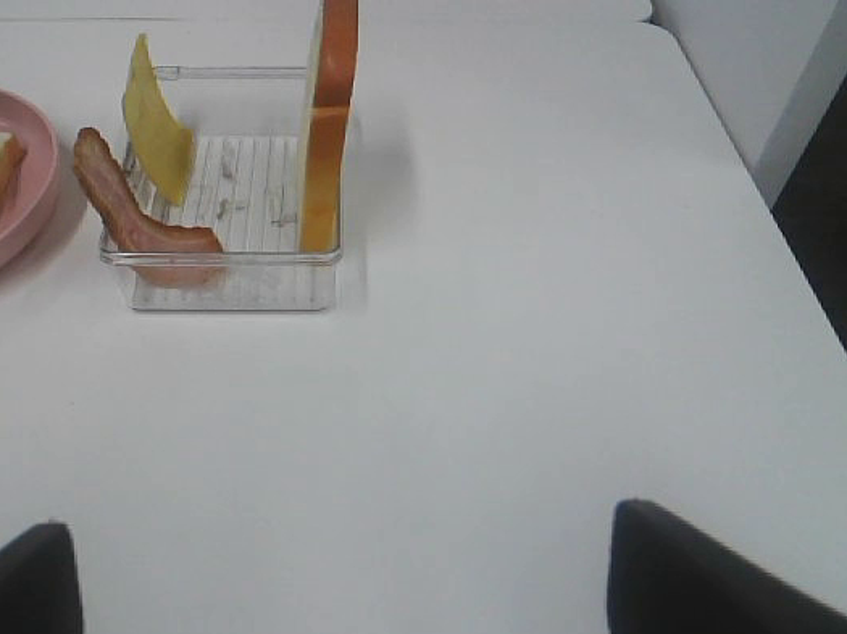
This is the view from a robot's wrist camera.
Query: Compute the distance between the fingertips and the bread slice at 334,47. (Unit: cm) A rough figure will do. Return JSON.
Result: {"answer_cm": 34}
